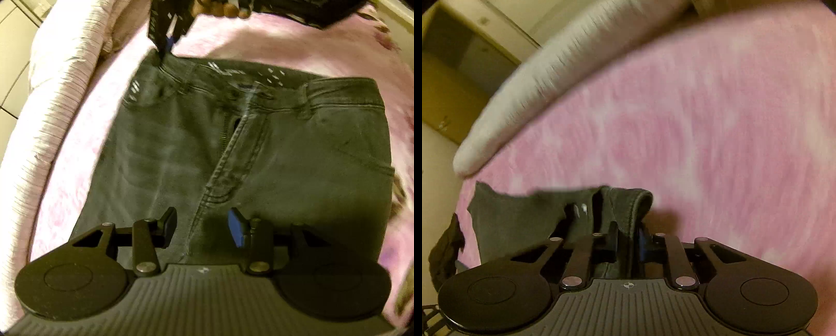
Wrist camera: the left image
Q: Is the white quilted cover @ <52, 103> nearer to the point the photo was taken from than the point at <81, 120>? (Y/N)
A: Y
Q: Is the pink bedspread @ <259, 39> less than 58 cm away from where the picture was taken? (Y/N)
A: Y
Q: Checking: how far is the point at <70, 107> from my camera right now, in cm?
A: ~39.6 cm
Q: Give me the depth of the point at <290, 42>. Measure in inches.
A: ~11.0 in
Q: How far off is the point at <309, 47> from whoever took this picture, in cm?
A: ~26.0 cm
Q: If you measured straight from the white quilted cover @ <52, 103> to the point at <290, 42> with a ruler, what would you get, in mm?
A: ~548 mm
